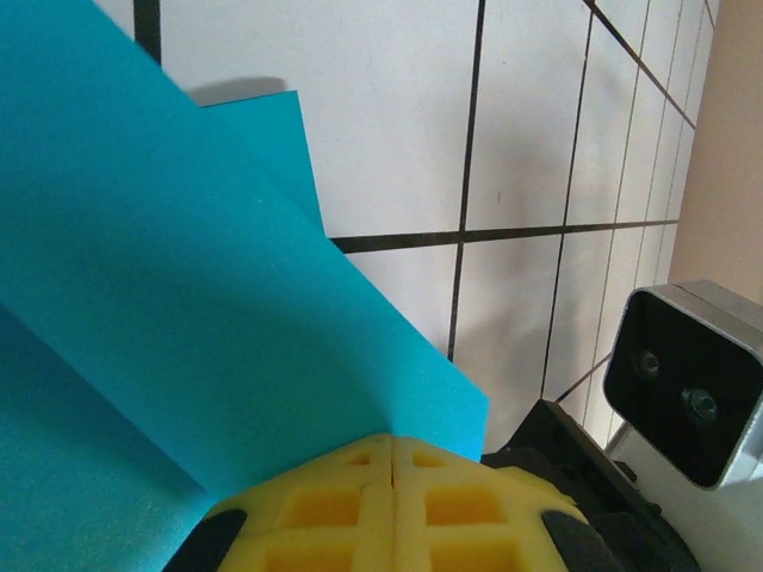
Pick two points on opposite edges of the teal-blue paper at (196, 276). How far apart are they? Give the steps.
True size ≈ 3.9 cm
Opposite edges: (95, 386), (278, 189)
Size in the image = √((278 - 95)² + (386 - 189)²) = 269 px
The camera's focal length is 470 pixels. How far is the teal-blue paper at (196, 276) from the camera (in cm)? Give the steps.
Depth = focal length · true size / size in the image = 470 · 3.9 / 269 = 6.8 cm
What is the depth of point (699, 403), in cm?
11.7
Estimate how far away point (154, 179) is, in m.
0.066
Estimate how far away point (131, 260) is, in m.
0.065
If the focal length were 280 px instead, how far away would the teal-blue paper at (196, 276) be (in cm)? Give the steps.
Depth = focal length · true size / size in the image = 280 · 3.9 / 269 = 4.1 cm
